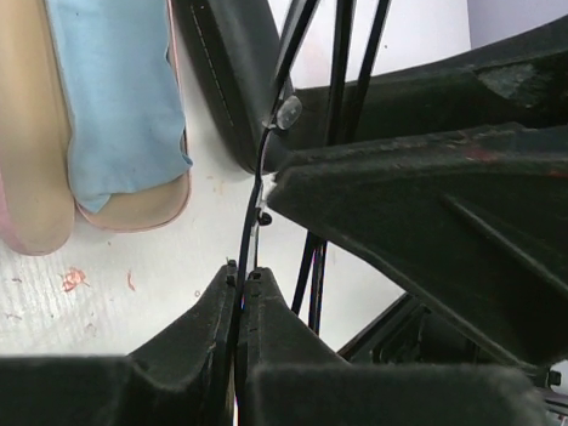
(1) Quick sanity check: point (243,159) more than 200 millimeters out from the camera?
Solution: yes
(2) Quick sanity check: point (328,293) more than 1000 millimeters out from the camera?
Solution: no
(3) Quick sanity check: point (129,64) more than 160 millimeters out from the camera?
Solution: yes
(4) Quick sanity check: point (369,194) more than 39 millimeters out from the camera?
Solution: yes
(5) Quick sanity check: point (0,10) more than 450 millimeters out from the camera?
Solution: no
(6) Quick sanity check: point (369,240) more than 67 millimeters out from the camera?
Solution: yes
